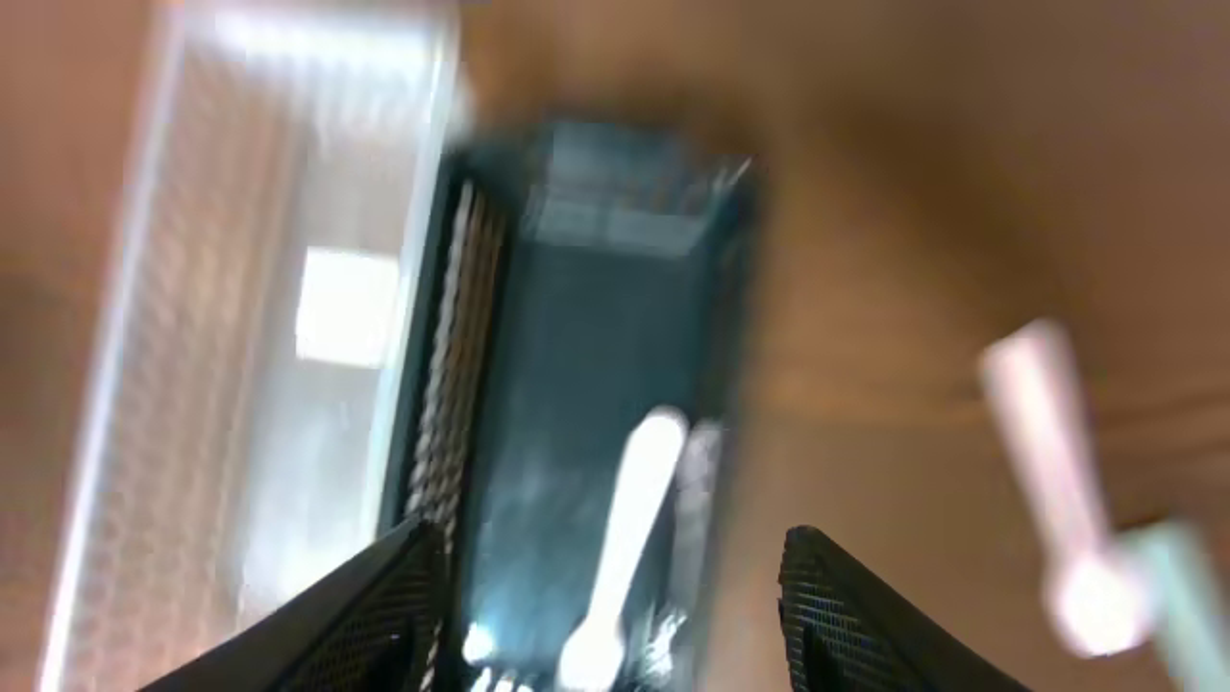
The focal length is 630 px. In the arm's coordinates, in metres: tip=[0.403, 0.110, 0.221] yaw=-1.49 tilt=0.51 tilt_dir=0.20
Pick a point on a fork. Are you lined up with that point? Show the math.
Fork: at (625, 519)
Where the gripper would land: (642, 447)
Gap right in the picture ≈ -0.009 m
Gap up in the picture ≈ -0.037 m
Picture right, in the arm's axes = (cos(yaw), sin(yaw)) = (cos(-1.49), sin(-1.49)) = (0.081, -0.997)
Picture up, in the arm's axes = (-sin(yaw), cos(yaw)) = (0.997, 0.081)
Move = gap right · picture right + gap up · picture up = -0.009 · (0.081, -0.997) + (-0.037) · (0.997, 0.081) = (-0.038, 0.006) m
Goal = tip + move = (0.403, 0.110) + (-0.038, 0.006) = (0.365, 0.116) m
Distance to move = √((-0.038)² + 0.006²) = 0.038 m
Lined up (within 0.02 m)? 0.038 ≥ 0.02, so no
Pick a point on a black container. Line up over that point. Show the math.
Black container: at (575, 289)
Where the gripper would land: (642, 447)
Gap right in the picture ≈ -0.035 m
Gap up in the picture ≈ 0.081 m
Picture right, in the arm's axes = (cos(yaw), sin(yaw)) = (cos(-1.49), sin(-1.49)) = (0.081, -0.997)
Picture up, in the arm's axes = (-sin(yaw), cos(yaw)) = (0.997, 0.081)
Move = gap right · picture right + gap up · picture up = -0.035 · (0.081, -0.997) + 0.081 · (0.997, 0.081) = (0.078, 0.041) m
Goal = tip + move = (0.403, 0.110) + (0.078, 0.041) = (0.481, 0.151) m
Distance to move = √(0.078² + 0.041²) = 0.088 m
Lined up already (within 0.02 m)? 0.088 ≥ 0.02, so no
